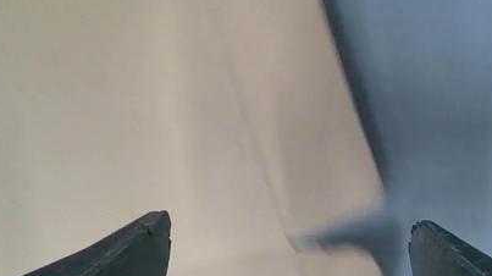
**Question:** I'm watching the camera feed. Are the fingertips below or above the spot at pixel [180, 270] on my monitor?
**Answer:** above

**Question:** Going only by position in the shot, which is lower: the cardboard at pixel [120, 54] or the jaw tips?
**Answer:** the jaw tips

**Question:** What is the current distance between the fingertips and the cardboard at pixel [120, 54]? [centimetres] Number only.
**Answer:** 15.7

